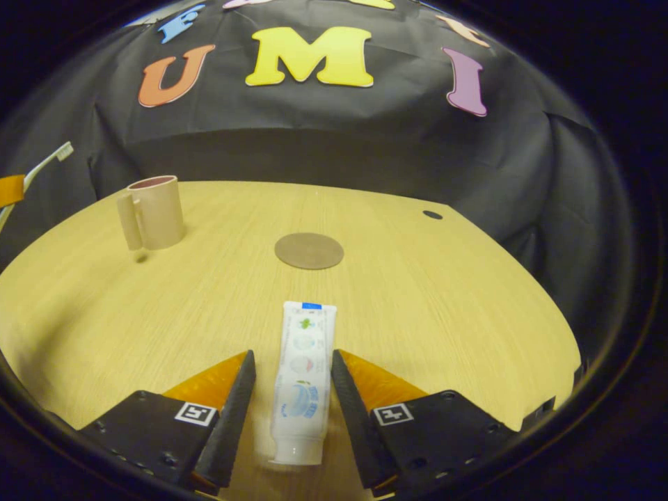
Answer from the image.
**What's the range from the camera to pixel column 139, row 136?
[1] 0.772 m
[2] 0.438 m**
2

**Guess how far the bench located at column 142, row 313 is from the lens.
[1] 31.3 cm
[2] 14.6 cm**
2

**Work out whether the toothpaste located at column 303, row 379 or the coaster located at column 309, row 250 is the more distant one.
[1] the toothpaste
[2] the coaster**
2

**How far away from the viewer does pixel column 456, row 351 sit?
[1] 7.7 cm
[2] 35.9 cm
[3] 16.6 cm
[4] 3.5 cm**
3

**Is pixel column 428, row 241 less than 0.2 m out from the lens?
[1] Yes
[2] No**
2

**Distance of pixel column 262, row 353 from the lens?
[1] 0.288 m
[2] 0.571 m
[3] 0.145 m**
3

